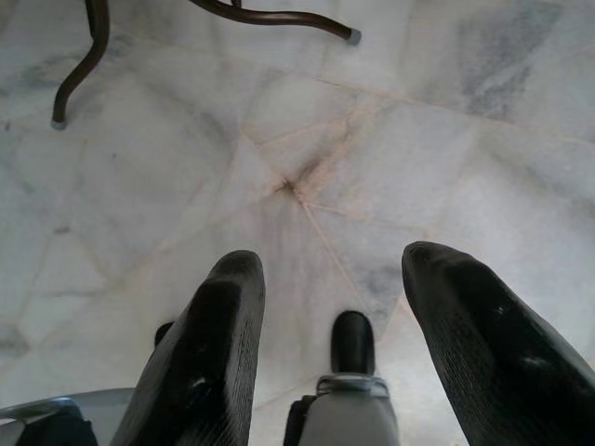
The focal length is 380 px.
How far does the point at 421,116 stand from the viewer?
2.262ft

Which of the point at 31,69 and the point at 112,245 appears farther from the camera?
the point at 31,69

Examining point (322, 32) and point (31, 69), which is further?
point (31, 69)

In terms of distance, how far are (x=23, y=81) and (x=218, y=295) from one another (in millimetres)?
1080

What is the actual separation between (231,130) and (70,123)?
0.40 m

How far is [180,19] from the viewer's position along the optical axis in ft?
2.78

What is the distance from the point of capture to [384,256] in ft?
2.15

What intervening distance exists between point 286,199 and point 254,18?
314 millimetres

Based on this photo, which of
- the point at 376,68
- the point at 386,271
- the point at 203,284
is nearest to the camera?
the point at 203,284

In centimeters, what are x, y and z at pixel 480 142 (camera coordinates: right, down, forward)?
(32.4, -14.2, 66.8)

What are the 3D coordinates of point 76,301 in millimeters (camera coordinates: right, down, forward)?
(-429, 153, 723)

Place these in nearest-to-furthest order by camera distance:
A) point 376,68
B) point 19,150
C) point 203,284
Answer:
point 203,284, point 376,68, point 19,150

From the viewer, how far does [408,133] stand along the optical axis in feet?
2.25

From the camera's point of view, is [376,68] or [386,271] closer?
[386,271]

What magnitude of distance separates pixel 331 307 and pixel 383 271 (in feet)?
0.36

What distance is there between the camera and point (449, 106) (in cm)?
68.6

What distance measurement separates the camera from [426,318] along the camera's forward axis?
0.09 m

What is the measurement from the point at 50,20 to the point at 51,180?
40.2 centimetres

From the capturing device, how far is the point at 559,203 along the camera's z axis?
2.087 feet

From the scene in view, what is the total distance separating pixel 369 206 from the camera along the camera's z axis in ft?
2.21

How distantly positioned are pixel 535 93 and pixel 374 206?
0.35 metres

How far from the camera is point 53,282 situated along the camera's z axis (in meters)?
0.74

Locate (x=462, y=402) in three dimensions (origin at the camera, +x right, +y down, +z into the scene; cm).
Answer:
(3.1, 3.4, 7.2)
